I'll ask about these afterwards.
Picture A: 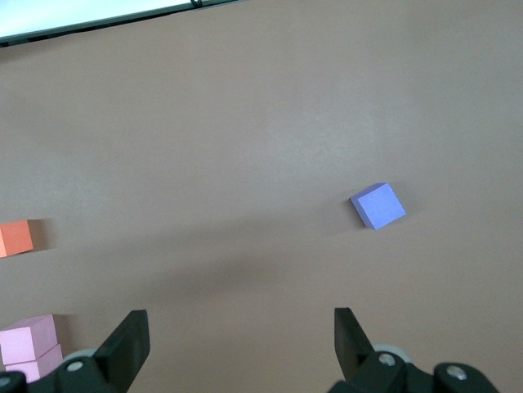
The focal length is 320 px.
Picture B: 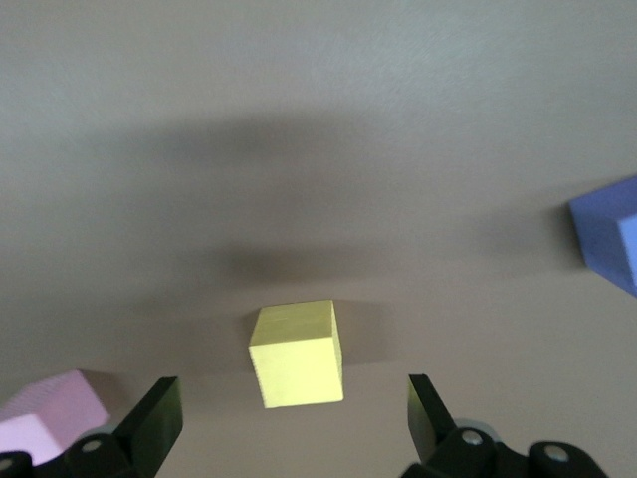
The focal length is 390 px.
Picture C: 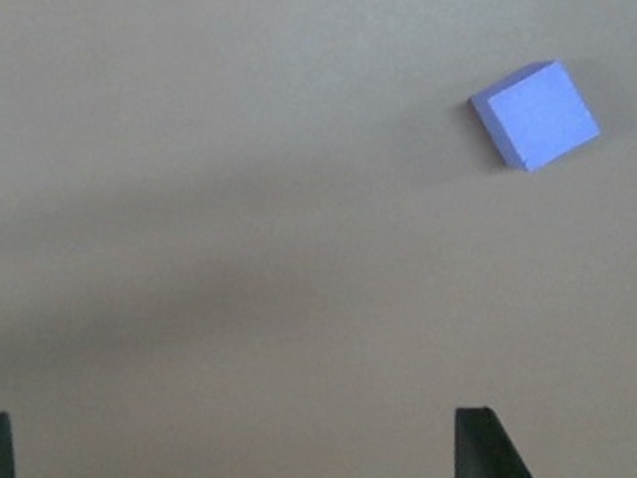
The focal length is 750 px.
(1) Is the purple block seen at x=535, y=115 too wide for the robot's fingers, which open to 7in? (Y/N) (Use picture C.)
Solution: N
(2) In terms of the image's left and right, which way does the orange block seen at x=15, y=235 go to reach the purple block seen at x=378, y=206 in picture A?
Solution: right
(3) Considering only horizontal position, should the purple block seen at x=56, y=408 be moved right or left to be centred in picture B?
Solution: right
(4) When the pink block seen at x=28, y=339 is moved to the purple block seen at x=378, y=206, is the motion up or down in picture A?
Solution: up
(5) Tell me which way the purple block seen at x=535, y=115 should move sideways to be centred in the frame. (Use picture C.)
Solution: left
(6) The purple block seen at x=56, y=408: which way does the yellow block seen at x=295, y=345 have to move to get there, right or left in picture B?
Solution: left
